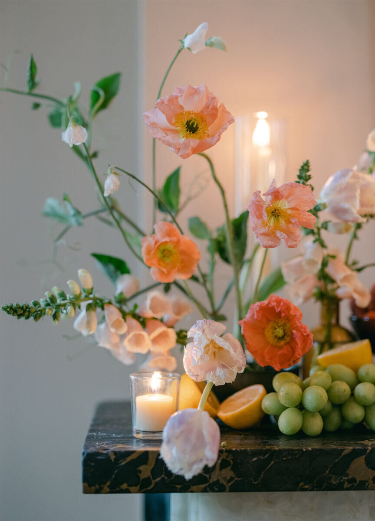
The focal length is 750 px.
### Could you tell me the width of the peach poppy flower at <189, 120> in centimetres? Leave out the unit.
8.4

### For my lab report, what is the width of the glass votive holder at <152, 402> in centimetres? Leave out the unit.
5.2

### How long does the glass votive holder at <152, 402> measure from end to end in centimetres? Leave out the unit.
7.5

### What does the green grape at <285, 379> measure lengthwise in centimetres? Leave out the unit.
3.1

